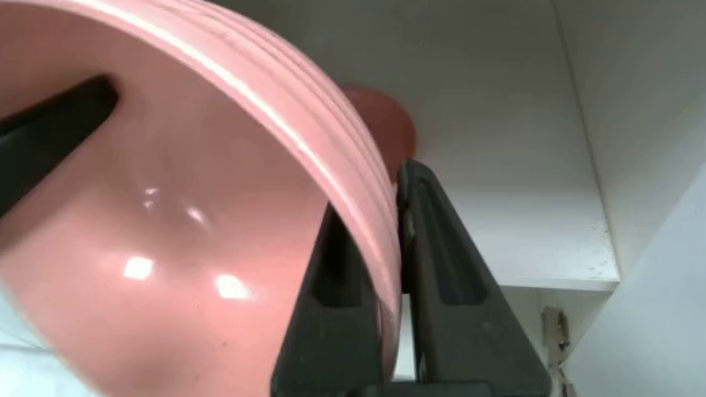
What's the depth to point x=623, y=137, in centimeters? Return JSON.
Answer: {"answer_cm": 31.8}
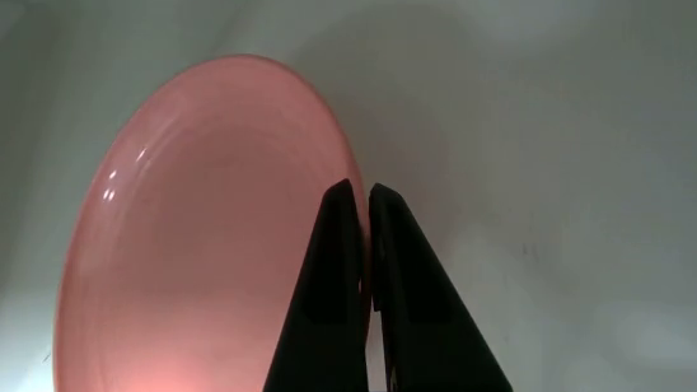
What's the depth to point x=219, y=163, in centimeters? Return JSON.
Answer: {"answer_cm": 16.8}
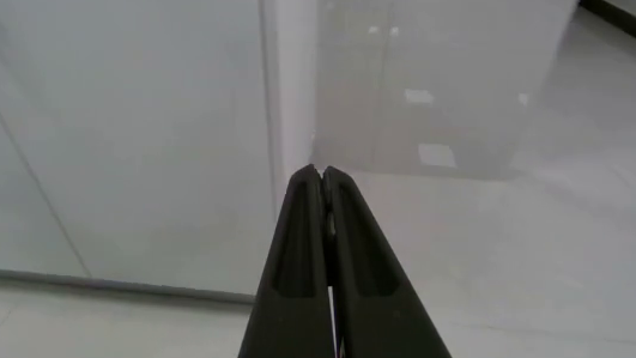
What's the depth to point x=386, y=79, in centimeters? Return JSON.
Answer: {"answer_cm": 105.4}
